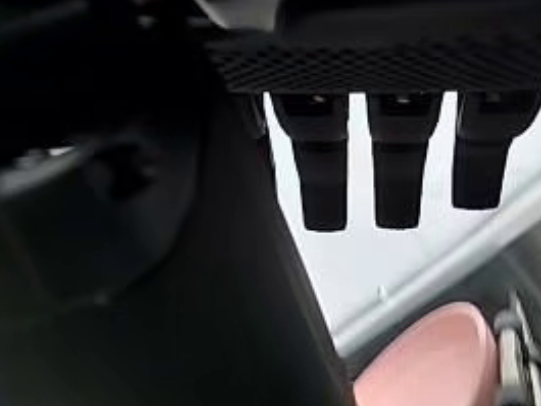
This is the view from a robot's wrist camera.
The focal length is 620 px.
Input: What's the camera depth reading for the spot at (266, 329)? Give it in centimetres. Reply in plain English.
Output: Measured from the camera, the spot at (266, 329) is 6.5 cm away.
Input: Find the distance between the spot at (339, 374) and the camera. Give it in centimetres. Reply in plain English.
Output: The distance from the camera to the spot at (339, 374) is 8.0 cm.
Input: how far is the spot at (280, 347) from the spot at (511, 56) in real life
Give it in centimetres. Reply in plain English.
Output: Straight-line distance, the spot at (511, 56) to the spot at (280, 347): 4.1 cm.
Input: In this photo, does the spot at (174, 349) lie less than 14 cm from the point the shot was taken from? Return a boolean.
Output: true
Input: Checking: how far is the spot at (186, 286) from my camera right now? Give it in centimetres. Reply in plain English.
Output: The depth at the spot at (186, 286) is 6.0 cm.
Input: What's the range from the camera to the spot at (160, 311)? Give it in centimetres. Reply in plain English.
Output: Relative to the camera, the spot at (160, 311) sits at a depth of 5.9 cm.
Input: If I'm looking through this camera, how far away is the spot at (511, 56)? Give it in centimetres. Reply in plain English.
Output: From the viewpoint of this photo, the spot at (511, 56) is 6.6 cm away.
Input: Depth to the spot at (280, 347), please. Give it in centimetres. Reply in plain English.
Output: The camera sees the spot at (280, 347) at a depth of 6.6 cm.
